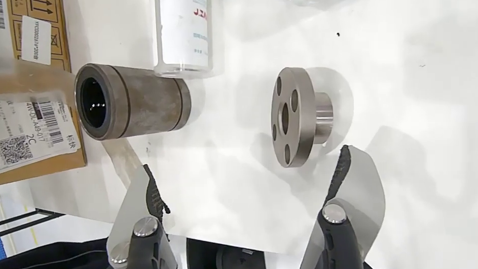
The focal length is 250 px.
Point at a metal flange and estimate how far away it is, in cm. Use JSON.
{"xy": [298, 117], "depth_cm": 11.8}
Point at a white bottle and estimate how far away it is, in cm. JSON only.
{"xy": [186, 21], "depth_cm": 16.2}
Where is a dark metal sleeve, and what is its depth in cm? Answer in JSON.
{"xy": [130, 99], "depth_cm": 16.2}
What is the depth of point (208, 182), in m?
0.216
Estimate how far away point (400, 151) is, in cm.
13.6
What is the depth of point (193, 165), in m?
0.221
